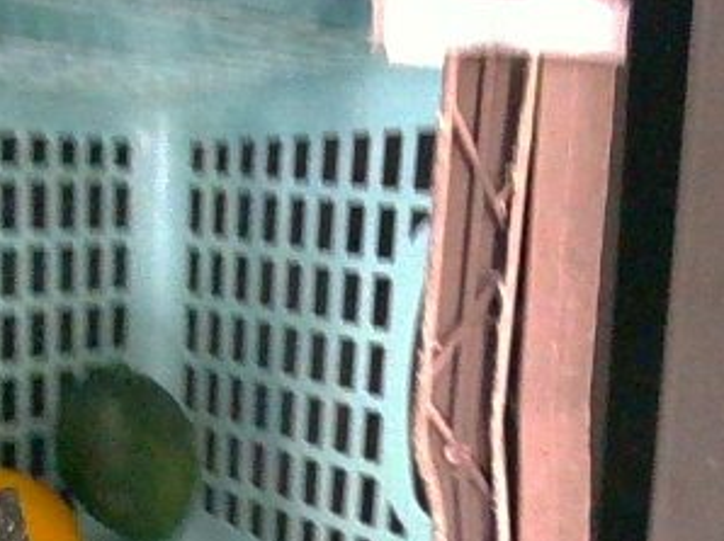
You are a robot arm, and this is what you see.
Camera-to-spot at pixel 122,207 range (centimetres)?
About 43.4 cm.

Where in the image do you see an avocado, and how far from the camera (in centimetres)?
125,452, 39.6 cm

